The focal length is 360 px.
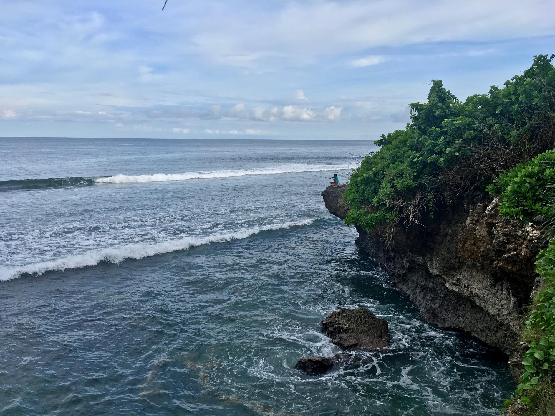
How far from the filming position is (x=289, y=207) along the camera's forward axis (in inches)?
1126

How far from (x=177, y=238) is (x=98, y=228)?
535cm

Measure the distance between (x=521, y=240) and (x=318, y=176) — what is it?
41.4 m

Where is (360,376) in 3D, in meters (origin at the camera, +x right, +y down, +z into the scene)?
(2.11, 4.28, 9.17)

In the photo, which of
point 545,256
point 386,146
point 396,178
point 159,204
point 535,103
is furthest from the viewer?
point 159,204

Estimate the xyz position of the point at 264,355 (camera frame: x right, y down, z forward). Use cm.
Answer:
(-38, 413, 1005)

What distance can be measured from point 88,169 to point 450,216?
50551mm

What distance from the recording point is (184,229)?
72.2ft

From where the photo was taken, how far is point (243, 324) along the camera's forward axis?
11.7 m

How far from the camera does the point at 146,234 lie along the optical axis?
67.6 feet

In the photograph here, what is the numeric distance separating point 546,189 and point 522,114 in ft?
12.2

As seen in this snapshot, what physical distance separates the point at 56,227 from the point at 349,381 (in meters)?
20.1

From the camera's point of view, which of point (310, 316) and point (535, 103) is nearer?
point (535, 103)

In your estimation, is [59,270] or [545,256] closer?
[545,256]

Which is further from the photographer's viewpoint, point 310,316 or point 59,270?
point 59,270

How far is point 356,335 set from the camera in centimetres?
1041

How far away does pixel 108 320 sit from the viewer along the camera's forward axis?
12.0 m

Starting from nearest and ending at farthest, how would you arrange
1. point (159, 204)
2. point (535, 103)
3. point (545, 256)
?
1. point (545, 256)
2. point (535, 103)
3. point (159, 204)

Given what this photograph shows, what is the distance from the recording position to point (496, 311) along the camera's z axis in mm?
9266

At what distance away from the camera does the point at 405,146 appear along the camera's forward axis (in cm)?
1312

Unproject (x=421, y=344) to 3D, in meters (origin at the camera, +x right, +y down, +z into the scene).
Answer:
(4.20, 3.97, 10.52)

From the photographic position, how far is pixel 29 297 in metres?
13.6

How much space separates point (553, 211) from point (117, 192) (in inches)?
1335
